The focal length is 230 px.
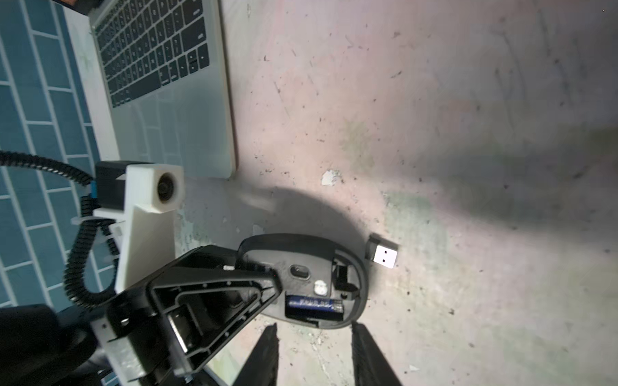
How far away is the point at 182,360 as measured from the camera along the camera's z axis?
5.90 inches

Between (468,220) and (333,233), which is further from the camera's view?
(333,233)

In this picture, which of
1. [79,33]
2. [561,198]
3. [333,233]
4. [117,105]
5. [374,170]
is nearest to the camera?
[561,198]

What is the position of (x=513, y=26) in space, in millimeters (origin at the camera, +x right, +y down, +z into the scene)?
(87, -67, 102)

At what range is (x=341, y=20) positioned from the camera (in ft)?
0.473

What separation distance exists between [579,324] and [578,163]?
0.070 m

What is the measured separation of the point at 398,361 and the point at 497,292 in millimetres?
85

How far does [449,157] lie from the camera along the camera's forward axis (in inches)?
4.86

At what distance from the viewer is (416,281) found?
0.145 meters

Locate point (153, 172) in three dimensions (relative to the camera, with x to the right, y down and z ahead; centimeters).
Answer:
(-10.0, -1.2, 14.9)

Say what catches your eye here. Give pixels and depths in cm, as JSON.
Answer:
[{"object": "battery", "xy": [313, 305], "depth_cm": 16.0}, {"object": "wireless mouse receiver", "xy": [382, 254], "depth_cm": 15.5}]

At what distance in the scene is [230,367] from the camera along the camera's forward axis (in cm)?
32.6

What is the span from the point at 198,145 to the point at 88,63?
40.0 cm

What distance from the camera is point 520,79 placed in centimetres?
10.3

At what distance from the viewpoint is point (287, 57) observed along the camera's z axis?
6.70 inches

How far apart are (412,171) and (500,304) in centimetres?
8.1

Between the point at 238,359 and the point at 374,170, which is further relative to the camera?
the point at 238,359

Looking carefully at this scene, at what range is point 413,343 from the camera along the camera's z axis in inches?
6.04
